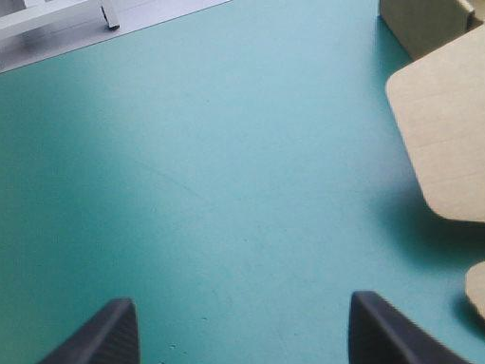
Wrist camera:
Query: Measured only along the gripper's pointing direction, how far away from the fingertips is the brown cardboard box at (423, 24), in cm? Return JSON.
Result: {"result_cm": 39.0}
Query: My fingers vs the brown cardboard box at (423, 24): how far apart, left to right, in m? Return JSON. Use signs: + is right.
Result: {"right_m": 0.183}
